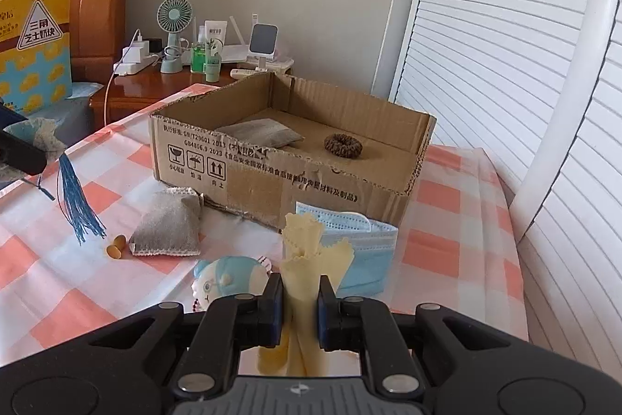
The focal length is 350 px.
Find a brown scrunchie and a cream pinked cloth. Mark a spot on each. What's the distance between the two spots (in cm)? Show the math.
Brown scrunchie: at (340, 144), depth ~ 41.4 cm
Cream pinked cloth: at (299, 356), depth ~ 11.3 cm
Gap across the image ~ 13.4 cm
Depth gap = 41.4 - 11.3 = 30.1 cm
Total distance = sqrt(gap across the image**2 + depth gap**2) = sqrt(13.4**2 + 30.1**2) = 32.9 cm
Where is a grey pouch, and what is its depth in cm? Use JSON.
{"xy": [167, 228], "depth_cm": 27.5}
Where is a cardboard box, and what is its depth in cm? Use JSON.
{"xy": [255, 182], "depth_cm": 29.2}
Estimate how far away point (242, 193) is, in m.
0.305
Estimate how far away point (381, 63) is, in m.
1.033
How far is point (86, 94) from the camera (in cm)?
74.0
